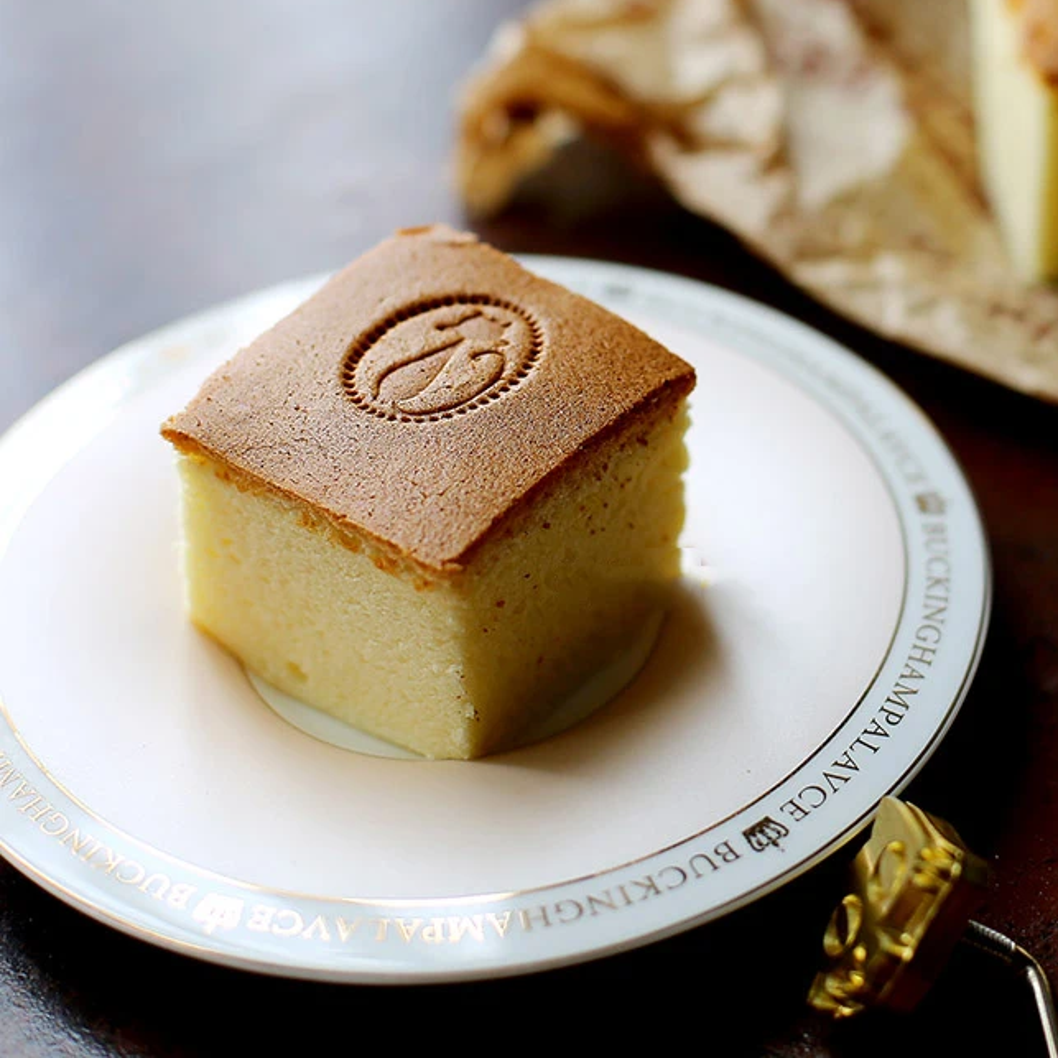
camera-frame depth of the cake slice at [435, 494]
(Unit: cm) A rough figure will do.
About 43cm

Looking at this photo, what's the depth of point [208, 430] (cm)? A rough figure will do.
About 45cm

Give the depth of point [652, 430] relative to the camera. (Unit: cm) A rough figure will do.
About 46cm

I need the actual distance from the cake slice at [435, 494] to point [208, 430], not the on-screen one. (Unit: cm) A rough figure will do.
About 5cm

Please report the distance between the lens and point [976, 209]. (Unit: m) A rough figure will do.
About 0.61m

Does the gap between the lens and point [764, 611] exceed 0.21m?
Yes

